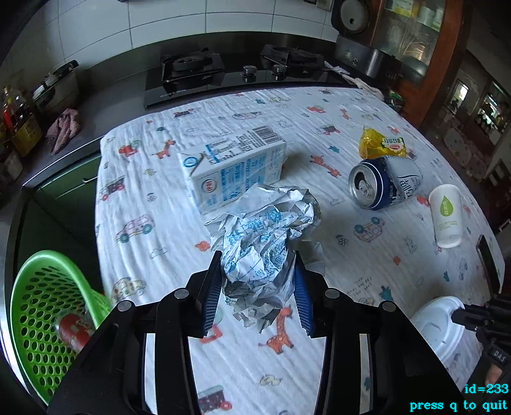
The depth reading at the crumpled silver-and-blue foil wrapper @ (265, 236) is 0.102 m.
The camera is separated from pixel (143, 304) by 0.150 m.
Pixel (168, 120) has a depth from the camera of 0.320 m.
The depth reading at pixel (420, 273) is 0.183 m.
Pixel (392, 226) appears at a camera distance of 0.221 m.
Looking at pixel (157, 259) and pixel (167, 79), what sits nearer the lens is pixel (157, 259).
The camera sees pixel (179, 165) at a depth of 0.253 m.
